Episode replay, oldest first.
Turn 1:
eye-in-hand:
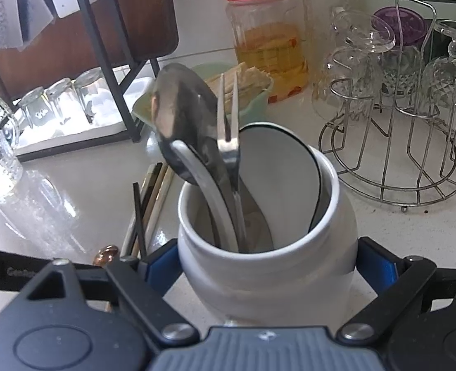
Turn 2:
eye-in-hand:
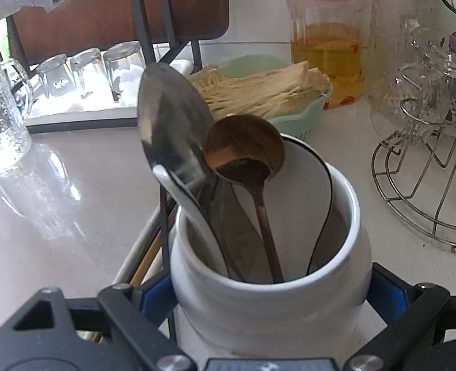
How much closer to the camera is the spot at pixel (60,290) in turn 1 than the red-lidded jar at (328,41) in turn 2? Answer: 25.9 cm.
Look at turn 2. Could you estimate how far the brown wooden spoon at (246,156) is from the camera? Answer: 9.9 cm.
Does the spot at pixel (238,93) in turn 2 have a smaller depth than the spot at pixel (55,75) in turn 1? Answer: Yes.
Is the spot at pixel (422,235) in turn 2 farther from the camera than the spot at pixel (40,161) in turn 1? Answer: No.
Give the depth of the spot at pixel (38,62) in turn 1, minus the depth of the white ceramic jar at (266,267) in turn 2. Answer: 31.2 cm.
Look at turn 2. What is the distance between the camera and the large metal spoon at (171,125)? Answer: 9.8 cm.
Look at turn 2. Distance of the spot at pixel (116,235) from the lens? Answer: 28.4 cm.
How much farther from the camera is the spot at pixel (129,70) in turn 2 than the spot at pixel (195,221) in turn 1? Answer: 29.0 cm.
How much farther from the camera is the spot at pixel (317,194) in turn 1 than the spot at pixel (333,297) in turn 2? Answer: 2.8 cm.
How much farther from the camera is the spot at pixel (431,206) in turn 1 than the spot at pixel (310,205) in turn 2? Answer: 12.3 cm.
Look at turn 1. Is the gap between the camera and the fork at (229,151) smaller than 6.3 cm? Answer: No.
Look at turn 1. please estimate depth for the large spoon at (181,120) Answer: 10.3 cm.
